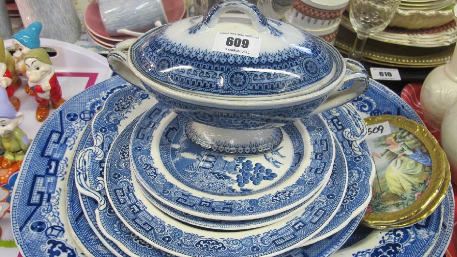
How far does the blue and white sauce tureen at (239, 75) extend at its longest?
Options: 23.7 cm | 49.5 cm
23.7 cm
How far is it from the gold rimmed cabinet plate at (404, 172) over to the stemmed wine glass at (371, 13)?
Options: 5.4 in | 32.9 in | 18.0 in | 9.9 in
9.9 in
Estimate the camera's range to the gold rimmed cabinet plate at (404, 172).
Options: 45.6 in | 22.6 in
22.6 in
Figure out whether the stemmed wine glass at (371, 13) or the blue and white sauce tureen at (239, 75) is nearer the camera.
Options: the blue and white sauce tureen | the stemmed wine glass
the blue and white sauce tureen
